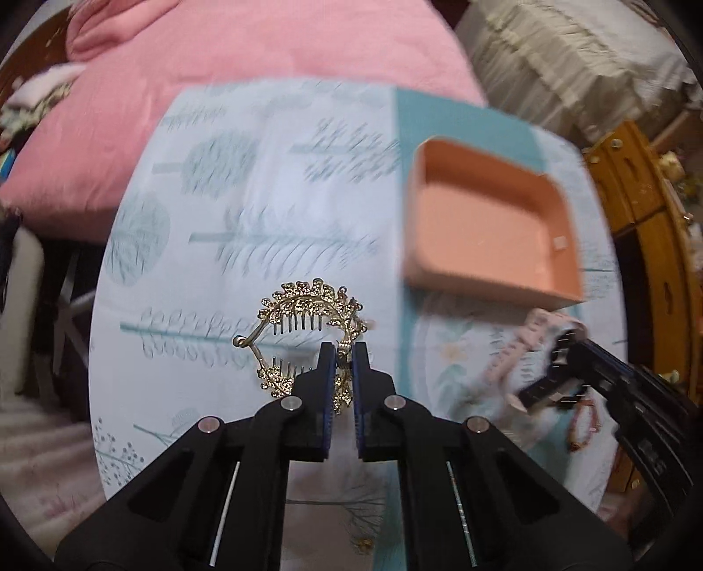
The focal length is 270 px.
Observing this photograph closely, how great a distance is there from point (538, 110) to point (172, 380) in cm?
137.4

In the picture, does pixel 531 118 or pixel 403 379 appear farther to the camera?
pixel 531 118

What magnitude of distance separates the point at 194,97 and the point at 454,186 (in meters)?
0.34

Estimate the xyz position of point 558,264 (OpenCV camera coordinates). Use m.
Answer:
(0.211, -0.013, 0.206)

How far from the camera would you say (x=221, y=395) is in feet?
0.57

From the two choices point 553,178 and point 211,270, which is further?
point 553,178

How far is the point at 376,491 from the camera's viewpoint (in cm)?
16.0

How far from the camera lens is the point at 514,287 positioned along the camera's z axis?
0.16 metres

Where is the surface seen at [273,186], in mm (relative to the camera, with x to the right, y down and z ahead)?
(-63, -80, 225)

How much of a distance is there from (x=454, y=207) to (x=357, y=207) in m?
0.09

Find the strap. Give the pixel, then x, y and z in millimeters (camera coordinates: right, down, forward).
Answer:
[514,352], at (88, 39, 116)

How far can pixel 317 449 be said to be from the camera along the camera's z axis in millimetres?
67

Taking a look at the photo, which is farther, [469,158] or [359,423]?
[469,158]

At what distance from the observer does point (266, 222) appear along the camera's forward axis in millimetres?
215

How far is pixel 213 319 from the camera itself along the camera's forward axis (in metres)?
0.19

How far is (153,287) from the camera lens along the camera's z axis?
0.19 meters

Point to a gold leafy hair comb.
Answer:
(303,308)

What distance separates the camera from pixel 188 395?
170 millimetres

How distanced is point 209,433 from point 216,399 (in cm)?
13.3

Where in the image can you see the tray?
[413, 229]
